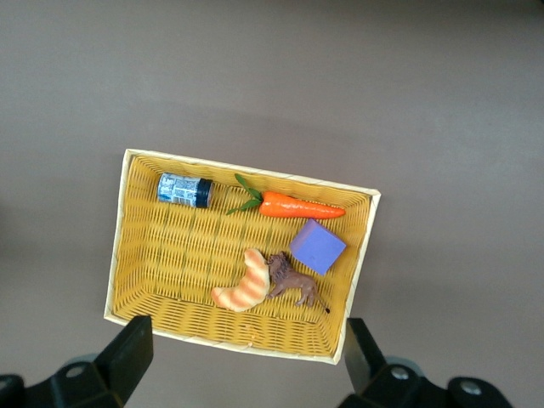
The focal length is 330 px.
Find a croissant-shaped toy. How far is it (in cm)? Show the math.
Pixel: (240, 297)
Edges: (226, 308), (266, 261)
Size in the image = √((266 − 226)² + (308 − 261)²) = 62 px
Actual size ≈ 10.4 cm
Distance from the camera = focal length × actual size / size in the image = 330 × 10.4 / 62 = 55.4 cm
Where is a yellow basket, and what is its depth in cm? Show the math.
Pixel: (176, 251)
Edges: (115, 237), (357, 279)
Size in the image = √((357 − 115)² + (279 − 237)²) = 246 px
Actual size ≈ 38.3 cm
Distance from the camera = focal length × actual size / size in the image = 330 × 38.3 / 246 = 51.4 cm
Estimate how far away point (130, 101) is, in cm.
54.3
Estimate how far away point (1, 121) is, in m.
0.545
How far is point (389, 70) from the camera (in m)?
0.539
